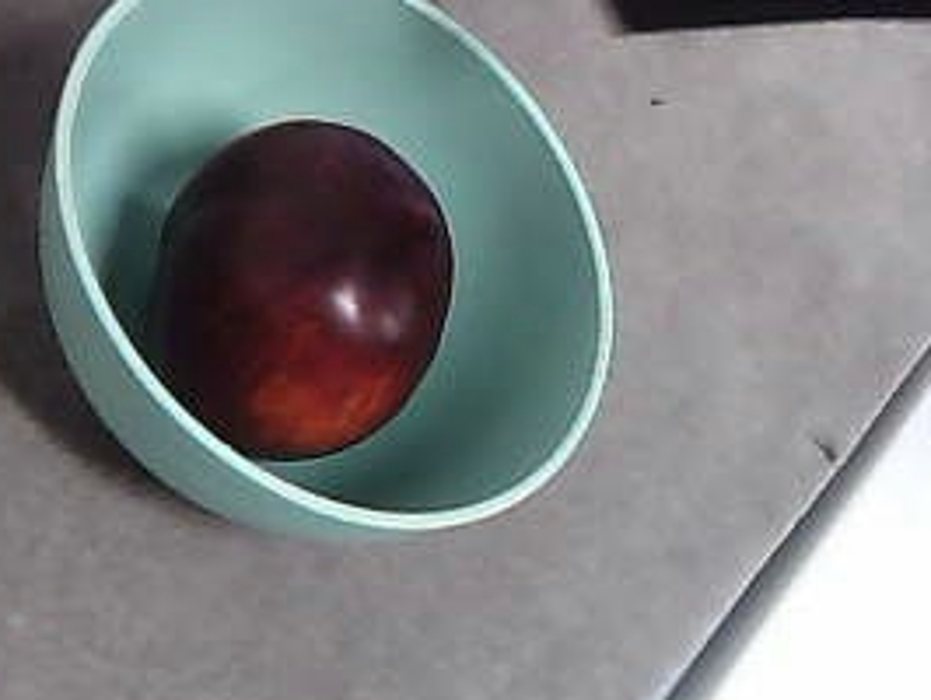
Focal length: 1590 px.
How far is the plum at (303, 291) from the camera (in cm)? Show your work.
True size ~ 6.0 cm
Opposite edges: (185, 186), (416, 391)
Apparent size = sqrt((416 - 185)**2 + (391 - 186)**2) = 309 px
Distance = focal length * true size / apparent size = 1590 * 6.0 / 309 = 30.9 cm
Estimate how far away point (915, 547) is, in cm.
43.2
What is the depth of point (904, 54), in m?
0.503
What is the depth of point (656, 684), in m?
0.378
